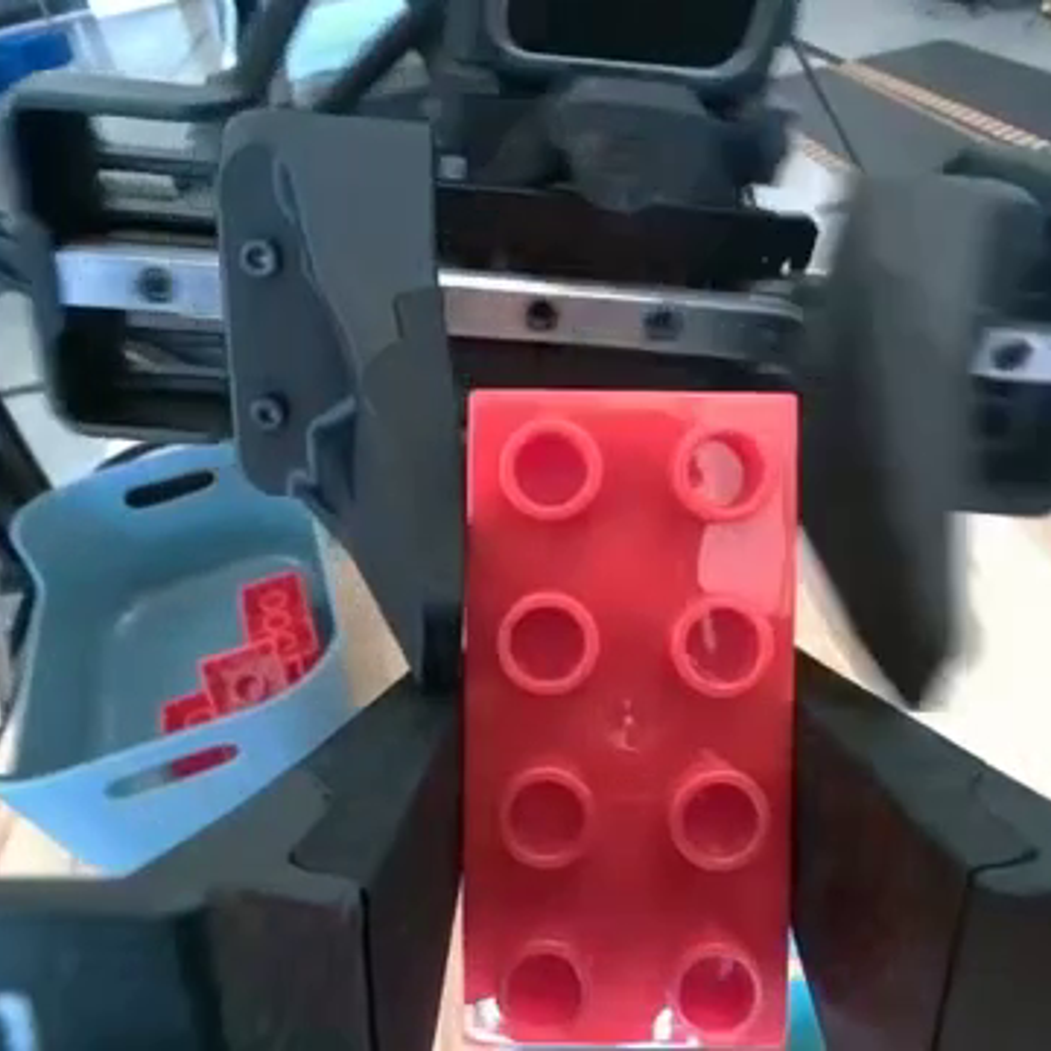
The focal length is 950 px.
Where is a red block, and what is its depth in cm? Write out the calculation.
Position in the image: (632, 486)
Endpoints: (468, 717), (789, 720)
Size in pixels = √((789 − 468)² + (720 − 717)²) = 321 px
Actual size ≈ 3.1 cm
Depth = focal length × actual size / size in pixels = 950 × 3.1 / 321 = 9.2 cm
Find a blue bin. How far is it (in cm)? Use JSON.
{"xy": [138, 564], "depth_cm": 49.3}
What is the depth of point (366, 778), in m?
0.07
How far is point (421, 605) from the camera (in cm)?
9.4
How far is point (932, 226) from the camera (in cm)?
12.5
